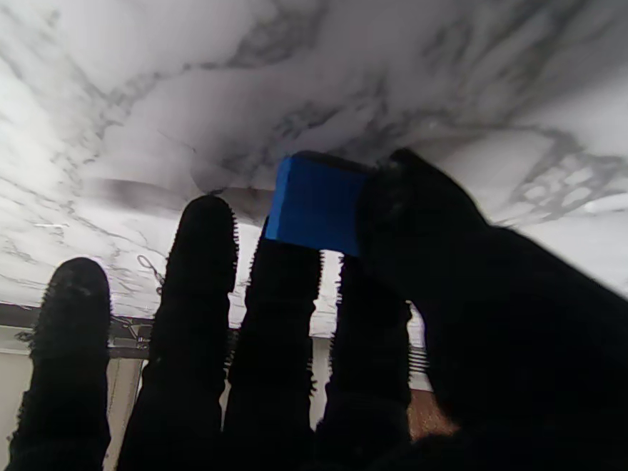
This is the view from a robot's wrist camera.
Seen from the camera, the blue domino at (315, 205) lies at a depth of 10 centimeters.
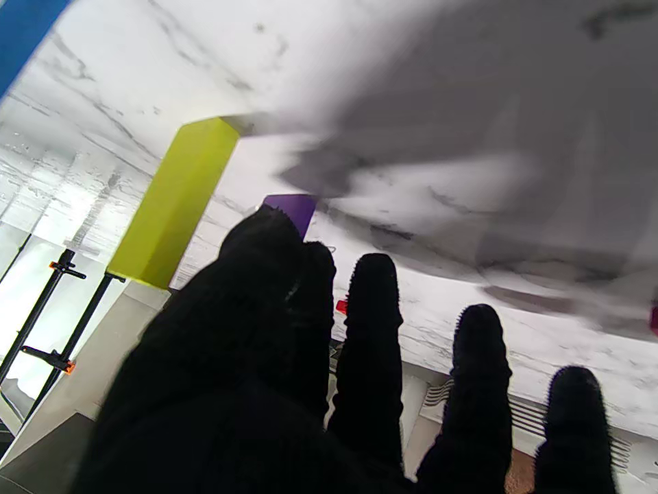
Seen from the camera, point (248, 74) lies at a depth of 8 centimeters.
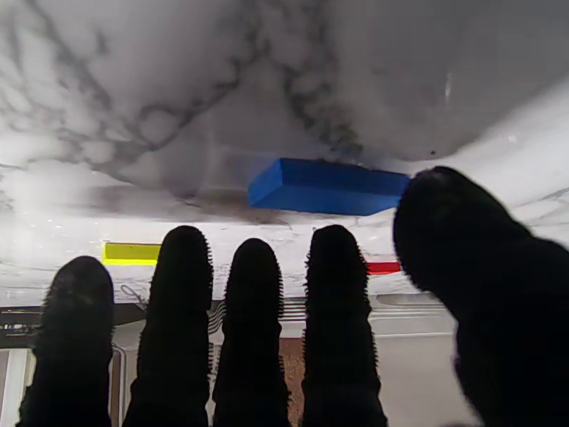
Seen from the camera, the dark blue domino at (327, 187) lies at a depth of 10 centimeters.
